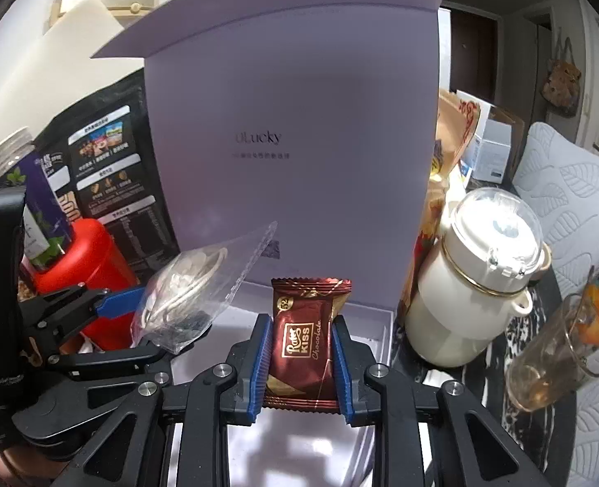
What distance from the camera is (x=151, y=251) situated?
26.4cm

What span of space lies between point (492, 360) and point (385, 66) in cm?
29.3

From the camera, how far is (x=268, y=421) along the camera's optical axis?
185 mm

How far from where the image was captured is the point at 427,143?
125mm

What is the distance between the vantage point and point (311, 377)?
0.315 feet

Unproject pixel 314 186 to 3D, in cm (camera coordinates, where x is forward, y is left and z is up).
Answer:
(16.5, -1.0, 3.8)

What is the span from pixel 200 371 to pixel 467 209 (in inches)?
11.10

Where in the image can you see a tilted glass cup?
(561, 357)

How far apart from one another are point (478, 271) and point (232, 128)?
0.190 m

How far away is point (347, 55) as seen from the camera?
0.111 m

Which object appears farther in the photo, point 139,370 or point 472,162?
point 472,162

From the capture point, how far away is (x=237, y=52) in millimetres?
126

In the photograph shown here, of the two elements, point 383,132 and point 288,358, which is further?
point 383,132

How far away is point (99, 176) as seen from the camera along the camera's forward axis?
0.198m

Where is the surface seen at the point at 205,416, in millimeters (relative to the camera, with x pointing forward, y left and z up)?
(54, 26, -47)

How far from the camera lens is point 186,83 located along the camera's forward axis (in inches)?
5.81

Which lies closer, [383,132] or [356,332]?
[383,132]

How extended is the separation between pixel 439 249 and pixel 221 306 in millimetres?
156

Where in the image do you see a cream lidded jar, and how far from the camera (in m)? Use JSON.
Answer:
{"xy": [470, 291], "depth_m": 0.142}
